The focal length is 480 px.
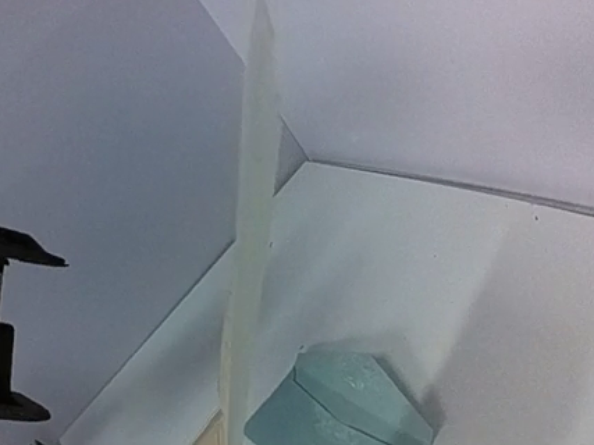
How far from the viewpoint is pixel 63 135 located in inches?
25.37

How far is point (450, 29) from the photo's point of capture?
1.656ft

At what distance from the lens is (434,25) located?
0.514 metres

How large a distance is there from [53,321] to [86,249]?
0.132 meters

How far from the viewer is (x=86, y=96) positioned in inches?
25.85

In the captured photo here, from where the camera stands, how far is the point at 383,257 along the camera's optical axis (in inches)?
26.07

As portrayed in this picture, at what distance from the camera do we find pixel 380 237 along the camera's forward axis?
69.6cm

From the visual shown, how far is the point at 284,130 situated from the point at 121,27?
0.365 m

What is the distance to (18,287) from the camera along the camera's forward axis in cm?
63.9

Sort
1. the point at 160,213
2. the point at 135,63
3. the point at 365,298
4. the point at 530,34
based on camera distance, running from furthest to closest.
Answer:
the point at 160,213, the point at 135,63, the point at 365,298, the point at 530,34

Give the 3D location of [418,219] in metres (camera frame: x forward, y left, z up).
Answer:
(0.681, -0.176, 0.006)

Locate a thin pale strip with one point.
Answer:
(251, 227)

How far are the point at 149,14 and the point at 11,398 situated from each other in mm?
625

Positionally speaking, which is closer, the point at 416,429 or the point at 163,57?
the point at 416,429

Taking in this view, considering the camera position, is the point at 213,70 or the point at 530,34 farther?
the point at 213,70

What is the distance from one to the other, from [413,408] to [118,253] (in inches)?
20.19

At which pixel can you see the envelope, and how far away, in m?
(347,437), 0.493 m

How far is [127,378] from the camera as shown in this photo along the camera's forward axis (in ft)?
2.446

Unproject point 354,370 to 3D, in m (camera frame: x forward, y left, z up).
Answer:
(0.552, -0.071, -0.176)
